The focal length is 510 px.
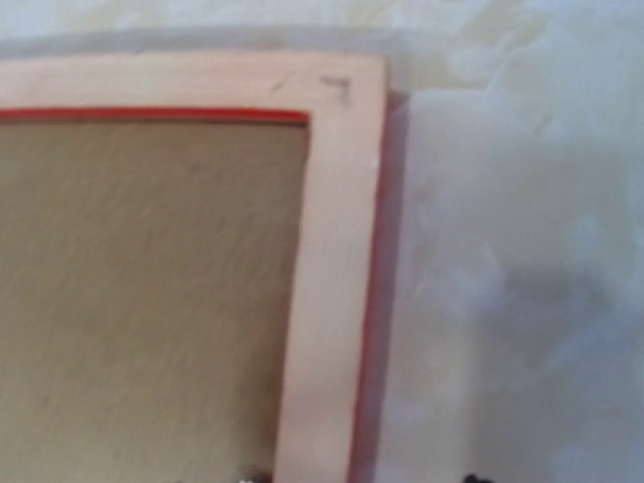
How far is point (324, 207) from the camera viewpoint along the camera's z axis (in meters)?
0.11

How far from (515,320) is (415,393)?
0.03 m

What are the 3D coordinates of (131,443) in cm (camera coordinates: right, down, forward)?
(-4.7, 5.1, 12.0)

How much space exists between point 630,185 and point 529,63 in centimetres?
4.1

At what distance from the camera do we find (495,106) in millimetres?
125

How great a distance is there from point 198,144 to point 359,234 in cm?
4.8

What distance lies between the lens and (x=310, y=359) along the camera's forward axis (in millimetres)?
108

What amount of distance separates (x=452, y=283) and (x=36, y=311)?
10.9cm

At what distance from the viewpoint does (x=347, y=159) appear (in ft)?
0.36

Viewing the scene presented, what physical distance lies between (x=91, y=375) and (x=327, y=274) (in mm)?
68

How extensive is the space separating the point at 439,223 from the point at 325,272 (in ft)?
0.11

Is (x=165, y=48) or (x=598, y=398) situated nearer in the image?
(x=598, y=398)

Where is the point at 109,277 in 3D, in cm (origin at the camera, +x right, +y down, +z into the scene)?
(-5.3, 0.9, 12.5)

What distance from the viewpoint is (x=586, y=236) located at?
11.7 cm

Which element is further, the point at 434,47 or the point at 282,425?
the point at 434,47

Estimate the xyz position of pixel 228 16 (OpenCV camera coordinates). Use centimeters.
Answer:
(-2.6, -6.5, 14.0)

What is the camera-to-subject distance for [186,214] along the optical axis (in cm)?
12.3

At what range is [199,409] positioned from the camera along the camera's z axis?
0.12 metres

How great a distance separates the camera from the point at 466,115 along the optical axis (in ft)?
0.41

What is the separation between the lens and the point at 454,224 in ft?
0.40
